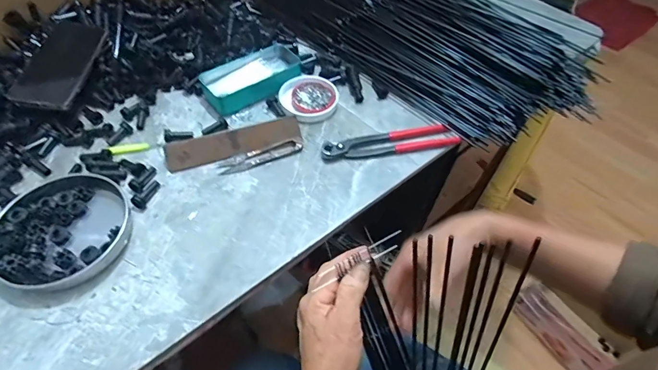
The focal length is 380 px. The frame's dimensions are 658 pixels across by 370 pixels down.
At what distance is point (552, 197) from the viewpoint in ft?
5.231

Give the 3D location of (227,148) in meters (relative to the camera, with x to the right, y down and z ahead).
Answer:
(-0.138, -0.049, 0.512)

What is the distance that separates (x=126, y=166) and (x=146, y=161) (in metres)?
0.026

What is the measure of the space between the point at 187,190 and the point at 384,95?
1.097ft

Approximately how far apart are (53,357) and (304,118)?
1.319 feet

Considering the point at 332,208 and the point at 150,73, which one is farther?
the point at 150,73

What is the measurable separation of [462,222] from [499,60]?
1.059 ft

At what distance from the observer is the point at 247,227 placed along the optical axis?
452mm

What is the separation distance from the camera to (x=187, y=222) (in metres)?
0.454

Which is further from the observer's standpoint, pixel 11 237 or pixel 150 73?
pixel 150 73

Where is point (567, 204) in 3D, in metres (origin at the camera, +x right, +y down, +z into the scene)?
(1.012, 0.083, 1.593)

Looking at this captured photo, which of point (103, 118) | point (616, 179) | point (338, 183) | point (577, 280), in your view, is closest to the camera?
point (577, 280)

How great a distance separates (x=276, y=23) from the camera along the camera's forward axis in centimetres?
70.7

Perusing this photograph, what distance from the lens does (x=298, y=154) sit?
0.523 metres

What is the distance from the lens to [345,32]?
2.165 feet

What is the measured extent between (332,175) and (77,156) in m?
0.348

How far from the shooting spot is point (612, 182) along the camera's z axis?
5.444 feet

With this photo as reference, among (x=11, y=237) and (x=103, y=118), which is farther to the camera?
(x=103, y=118)

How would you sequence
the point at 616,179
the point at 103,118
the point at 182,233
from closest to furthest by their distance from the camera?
the point at 182,233
the point at 103,118
the point at 616,179

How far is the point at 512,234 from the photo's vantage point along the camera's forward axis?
0.392m

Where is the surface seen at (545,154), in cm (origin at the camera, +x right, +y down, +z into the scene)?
(97.6, -13.5, 169.0)

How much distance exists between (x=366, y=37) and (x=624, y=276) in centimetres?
49.5

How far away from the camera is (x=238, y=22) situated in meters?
0.689
